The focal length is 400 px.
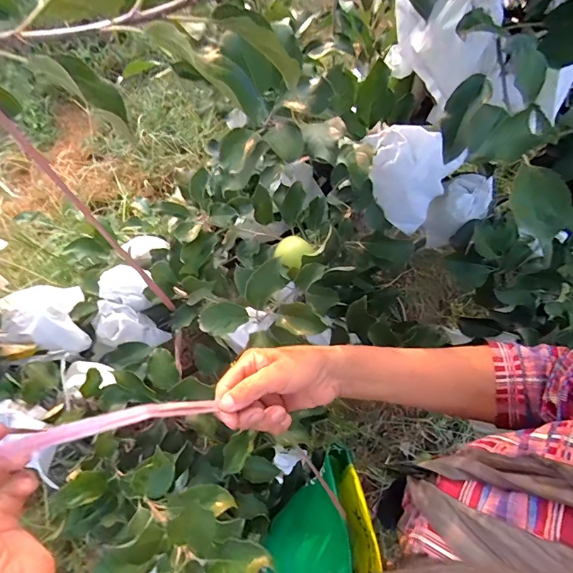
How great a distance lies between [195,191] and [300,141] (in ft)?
0.911

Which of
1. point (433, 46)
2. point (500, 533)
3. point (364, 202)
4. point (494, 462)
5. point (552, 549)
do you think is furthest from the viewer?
point (364, 202)

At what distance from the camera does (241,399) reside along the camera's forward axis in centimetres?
35.3

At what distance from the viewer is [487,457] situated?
0.276 metres

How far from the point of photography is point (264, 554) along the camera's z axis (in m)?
0.360

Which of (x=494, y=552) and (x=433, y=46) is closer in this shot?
(x=494, y=552)

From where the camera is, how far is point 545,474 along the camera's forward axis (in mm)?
238

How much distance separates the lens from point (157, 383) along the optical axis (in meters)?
0.622

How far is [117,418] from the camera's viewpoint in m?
0.314

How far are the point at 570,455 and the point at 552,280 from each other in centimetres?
34.5

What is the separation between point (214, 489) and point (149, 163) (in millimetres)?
1367

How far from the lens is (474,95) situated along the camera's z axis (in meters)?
0.369

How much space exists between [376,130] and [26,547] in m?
0.516

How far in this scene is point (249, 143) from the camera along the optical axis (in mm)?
375

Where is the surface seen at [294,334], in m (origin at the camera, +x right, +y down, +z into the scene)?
(0.011, 0.058, 0.469)

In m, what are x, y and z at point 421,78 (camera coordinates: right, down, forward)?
(0.163, -0.250, 0.480)

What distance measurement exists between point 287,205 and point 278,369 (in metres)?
0.286

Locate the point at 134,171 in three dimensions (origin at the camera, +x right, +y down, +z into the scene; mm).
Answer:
(-591, -450, 1590)

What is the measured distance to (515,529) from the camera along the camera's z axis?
9.26 inches

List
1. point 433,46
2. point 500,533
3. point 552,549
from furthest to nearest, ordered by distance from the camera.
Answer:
point 433,46, point 500,533, point 552,549

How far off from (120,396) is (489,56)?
58.3 centimetres

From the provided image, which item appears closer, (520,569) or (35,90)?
(520,569)

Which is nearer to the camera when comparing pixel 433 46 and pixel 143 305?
pixel 433 46
